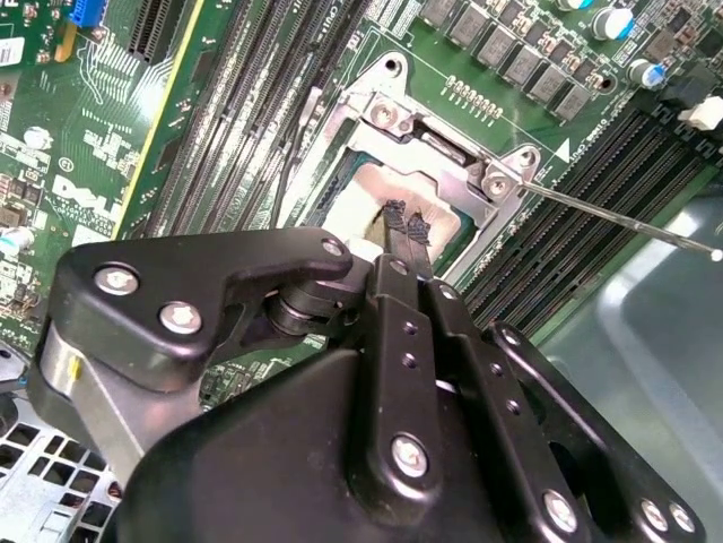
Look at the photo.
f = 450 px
Operator: Quick one: pixel (333, 367) or pixel (537, 45), which is farther out from the camera?
Robot: pixel (537, 45)
Operator: What's the depth to pixel (111, 420)? In mm, please.
Robot: 65 millimetres
Operator: Estimate the extra distance from the camera to pixel (203, 104) compared with pixel (41, 52). In mm, please.
Robot: 23 millimetres
Operator: Checking: how far is pixel (691, 503) from my camera right now? In mm, please.
Robot: 122 millimetres
Operator: What distance separates pixel (41, 52) from pixel (333, 367)? In mm, please.
Robot: 120 millimetres
